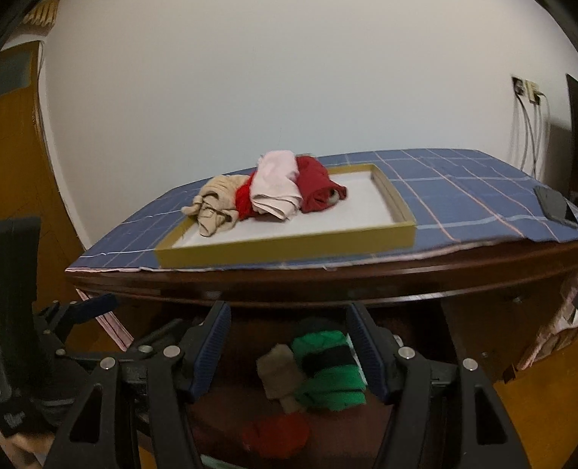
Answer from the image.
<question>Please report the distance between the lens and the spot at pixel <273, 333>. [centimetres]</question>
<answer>31.8 cm.</answer>
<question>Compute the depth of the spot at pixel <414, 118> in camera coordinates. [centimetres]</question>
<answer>56.4 cm.</answer>
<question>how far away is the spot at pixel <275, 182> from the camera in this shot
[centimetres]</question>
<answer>29.5 cm.</answer>
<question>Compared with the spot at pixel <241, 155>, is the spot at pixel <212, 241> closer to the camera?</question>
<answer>Yes.</answer>
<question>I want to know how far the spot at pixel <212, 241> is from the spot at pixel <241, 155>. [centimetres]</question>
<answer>51.6 cm.</answer>
